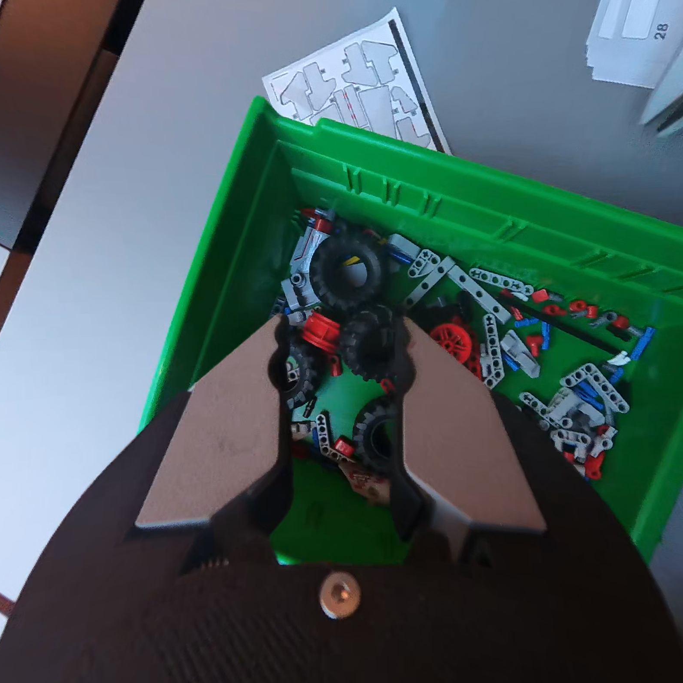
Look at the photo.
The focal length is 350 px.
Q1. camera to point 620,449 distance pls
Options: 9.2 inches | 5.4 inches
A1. 9.2 inches

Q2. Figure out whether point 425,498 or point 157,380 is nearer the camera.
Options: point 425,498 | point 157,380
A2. point 425,498

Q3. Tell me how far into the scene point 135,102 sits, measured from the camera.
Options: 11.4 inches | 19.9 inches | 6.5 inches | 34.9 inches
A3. 11.4 inches

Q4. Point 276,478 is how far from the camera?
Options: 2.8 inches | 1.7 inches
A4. 2.8 inches

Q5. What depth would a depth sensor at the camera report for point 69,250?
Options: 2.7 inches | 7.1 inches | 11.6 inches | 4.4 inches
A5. 11.6 inches

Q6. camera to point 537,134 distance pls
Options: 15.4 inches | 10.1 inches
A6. 10.1 inches

